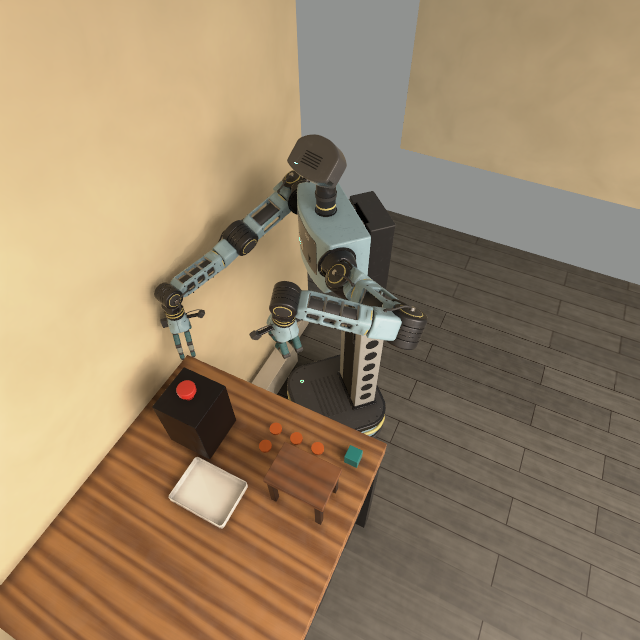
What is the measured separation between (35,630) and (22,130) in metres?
1.263

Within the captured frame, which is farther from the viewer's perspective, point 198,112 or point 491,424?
point 491,424

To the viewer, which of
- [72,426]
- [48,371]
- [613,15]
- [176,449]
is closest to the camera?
[48,371]

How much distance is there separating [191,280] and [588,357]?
238.2cm

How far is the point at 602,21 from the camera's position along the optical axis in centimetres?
293.4

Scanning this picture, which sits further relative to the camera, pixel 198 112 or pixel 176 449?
pixel 176 449

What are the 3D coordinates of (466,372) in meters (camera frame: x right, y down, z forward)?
(0.839, 0.300, 2.735)

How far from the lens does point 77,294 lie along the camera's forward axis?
1232mm

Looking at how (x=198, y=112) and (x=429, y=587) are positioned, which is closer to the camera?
(x=198, y=112)

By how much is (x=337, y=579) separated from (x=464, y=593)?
0.544 m

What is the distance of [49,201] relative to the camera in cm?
106.5

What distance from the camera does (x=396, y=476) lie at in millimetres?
2362

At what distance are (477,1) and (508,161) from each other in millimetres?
1169

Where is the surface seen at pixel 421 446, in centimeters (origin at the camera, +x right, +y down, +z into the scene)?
(52.2, 65.1, 245.8)

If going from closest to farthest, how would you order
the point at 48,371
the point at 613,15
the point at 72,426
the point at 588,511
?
the point at 48,371, the point at 72,426, the point at 588,511, the point at 613,15

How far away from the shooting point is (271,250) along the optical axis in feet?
7.186

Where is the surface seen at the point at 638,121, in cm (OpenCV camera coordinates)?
(214.8, -133.9, 322.3)

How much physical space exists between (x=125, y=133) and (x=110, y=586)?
1.228 m

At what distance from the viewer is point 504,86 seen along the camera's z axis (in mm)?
3445

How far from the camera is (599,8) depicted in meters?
2.896

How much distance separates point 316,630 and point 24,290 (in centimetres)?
173.4

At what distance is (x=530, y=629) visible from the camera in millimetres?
1959

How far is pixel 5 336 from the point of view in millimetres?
1083
